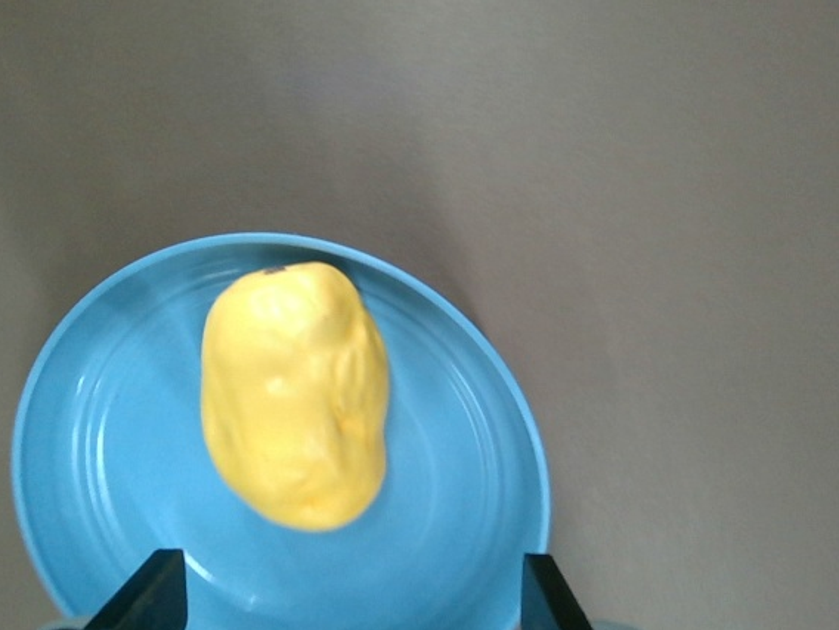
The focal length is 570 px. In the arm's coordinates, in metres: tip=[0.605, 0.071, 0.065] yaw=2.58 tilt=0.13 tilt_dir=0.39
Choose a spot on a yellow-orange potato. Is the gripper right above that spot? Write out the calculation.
Yellow-orange potato: pixel (299, 394)
Where the gripper would land: (371, 512)
Offset right in the image ≈ -0.019 m
Offset up in the image ≈ 0.047 m
Image right, in the arm's axes = (cos(yaw), sin(yaw)) = (cos(2.58), sin(2.58)) = (-0.846, 0.533)
Image up, in the arm's axes = (-sin(yaw), cos(yaw)) = (-0.533, -0.846)
Move = offset right * image right + offset up * image up = -0.019 * (-0.846, 0.533) + 0.047 * (-0.533, -0.846) = (-0.009, -0.050) m
Target = tip + move = (0.605, 0.071) + (-0.009, -0.050) = (0.596, 0.021) m
Distance to move = sqrt((-0.009)^2 + (-0.050)^2) = 0.051 m
Lined up (within 0.02 m)? 0.051 >= 0.02, so no
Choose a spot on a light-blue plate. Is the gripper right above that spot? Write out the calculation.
Light-blue plate: pixel (466, 490)
Where the gripper would land: (371, 512)
Offset right in the image ≈ 0.033 m
Offset up in the image ≈ -0.004 m
Image right, in the arm's axes = (cos(yaw), sin(yaw)) = (cos(2.58), sin(2.58)) = (-0.846, 0.533)
Image up, in the arm's axes = (-sin(yaw), cos(yaw)) = (-0.533, -0.846)
Move = offset right * image right + offset up * image up = 0.033 * (-0.846, 0.533) + (-0.004) * (-0.533, -0.846) = (-0.026, 0.021) m
Target = tip + move = (0.605, 0.071) + (-0.026, 0.021) = (0.579, 0.092) m
Distance to move = sqrt((-0.026)^2 + 0.021^2) = 0.033 m
Lined up (within 0.02 m)? 0.033 >= 0.02, so no
